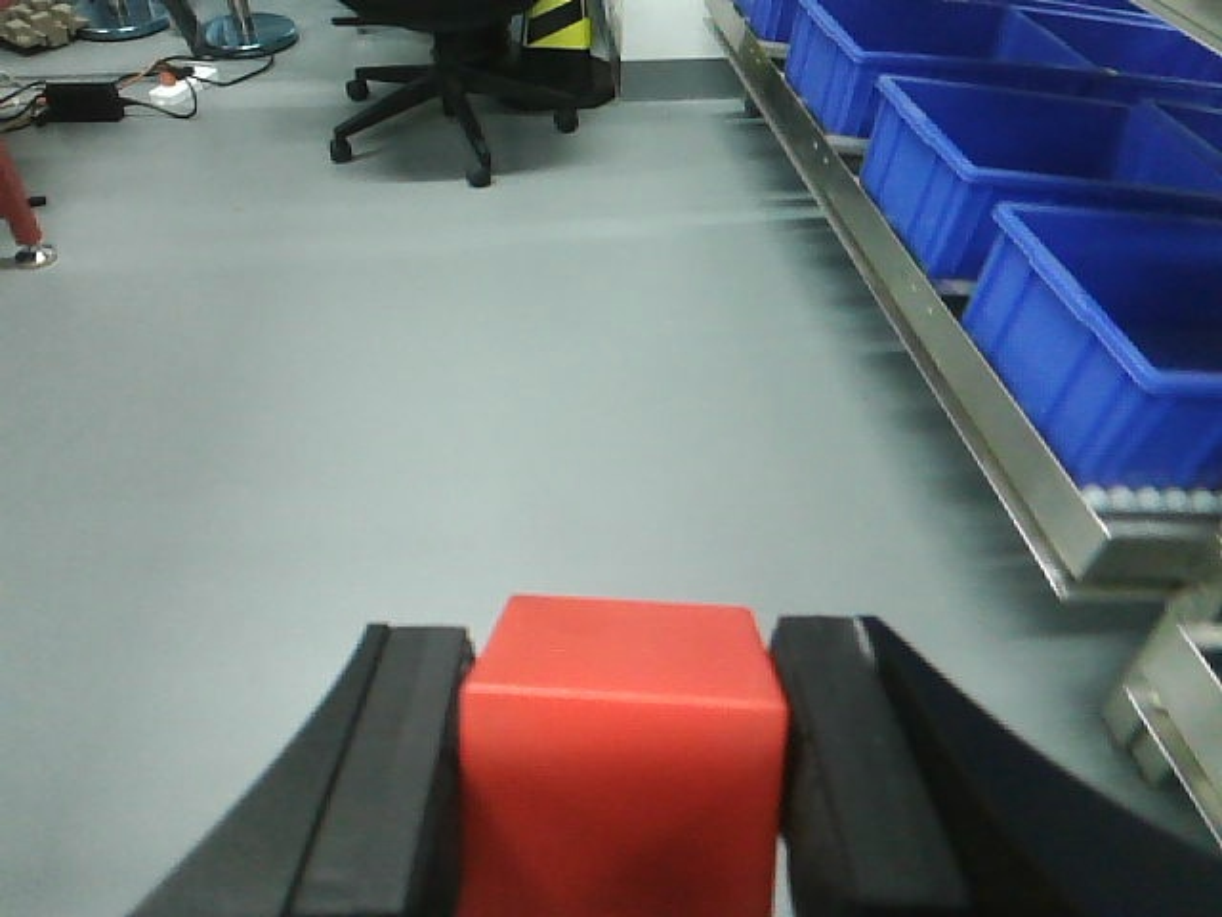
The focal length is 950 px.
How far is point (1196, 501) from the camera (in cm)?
102.0
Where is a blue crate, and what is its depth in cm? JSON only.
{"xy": [1093, 314], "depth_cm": 101.0}
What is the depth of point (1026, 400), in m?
1.13
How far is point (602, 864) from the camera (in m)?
0.11
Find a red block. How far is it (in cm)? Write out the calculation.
Location: (621, 725)
Endpoints: (460, 756), (781, 759)
Size in pixels = √((781 − 460)² + (759 − 756)²) = 321 px
True size ≈ 3.6 cm
Distance from the camera = focal length × true size / size in pixels = 950 × 3.6 / 321 = 10.7 cm
